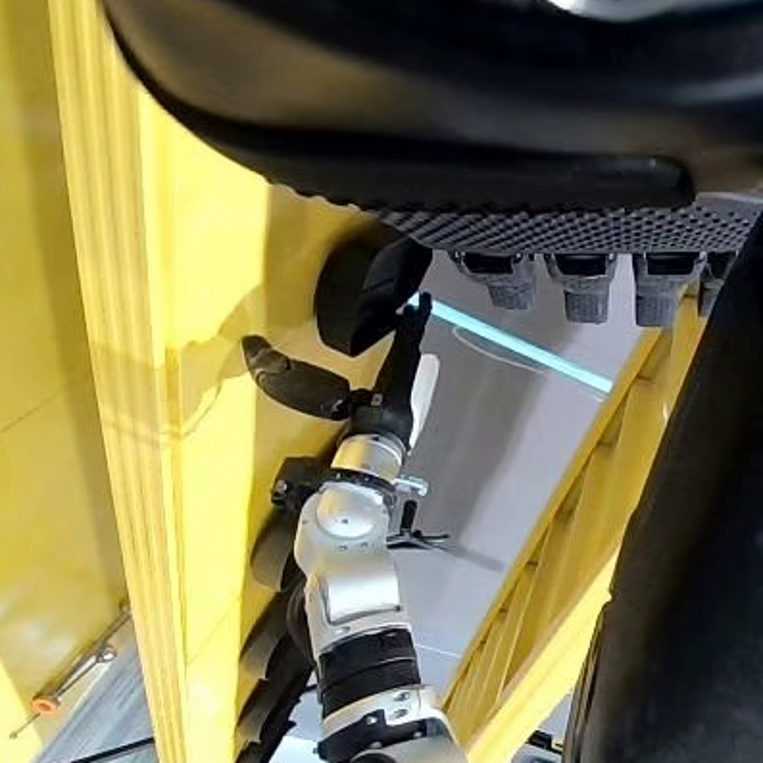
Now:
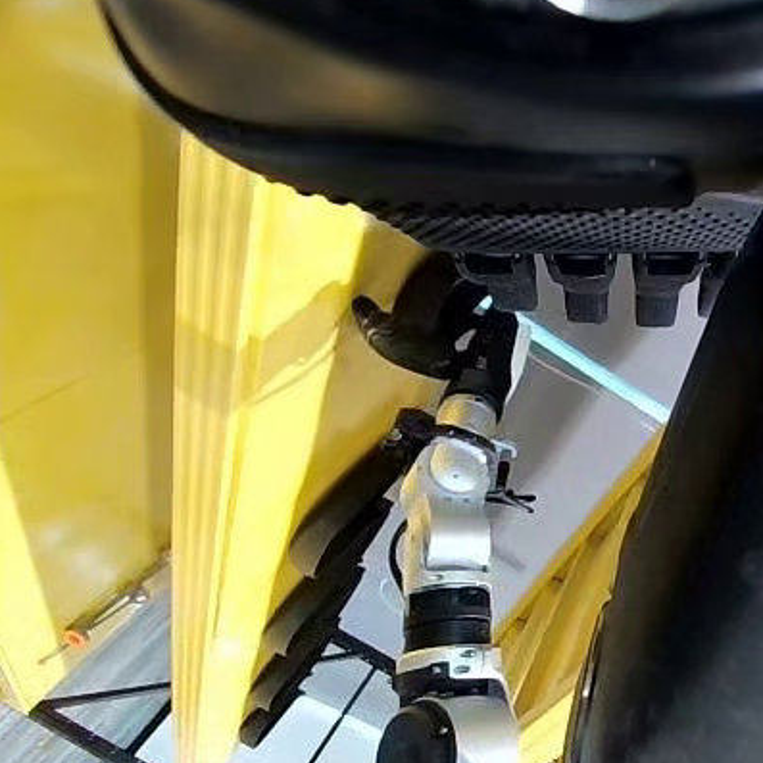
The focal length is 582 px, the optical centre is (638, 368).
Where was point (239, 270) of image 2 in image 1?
[142, 279]
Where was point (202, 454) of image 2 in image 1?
[139, 479]
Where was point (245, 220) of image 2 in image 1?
[139, 226]
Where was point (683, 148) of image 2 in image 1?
on the gripper
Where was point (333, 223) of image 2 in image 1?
[233, 224]
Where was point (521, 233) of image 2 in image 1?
on the gripper
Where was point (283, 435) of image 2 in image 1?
[222, 451]
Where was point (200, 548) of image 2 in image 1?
[156, 579]
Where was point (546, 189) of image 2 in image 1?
on the gripper
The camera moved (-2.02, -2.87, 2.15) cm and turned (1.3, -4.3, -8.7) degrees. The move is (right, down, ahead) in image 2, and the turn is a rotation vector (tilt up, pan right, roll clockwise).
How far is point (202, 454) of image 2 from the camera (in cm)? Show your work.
Same point in image 1: (139, 479)
Lens distortion: small
Corrected for the turn = (139, 479) rotated by (-1.3, 4.3, 8.7) degrees = (198, 416)
Parallax in y = 416 - 454 = -38 px
Pixels from centre = 416 - 368 = 48 px
Depth = (focal length * move down - pixels from centre * move ahead) / parallax = (582 * (-2.87) - 48 * 2.15) / (-38) = (-1670.34 - 103.2) / (-38) = -1773.54 / (-38) = 46.7 cm
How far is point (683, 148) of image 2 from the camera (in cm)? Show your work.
Same point in image 1: it moves with the camera, so can't triangulate
Depth ≈ 5.3 cm
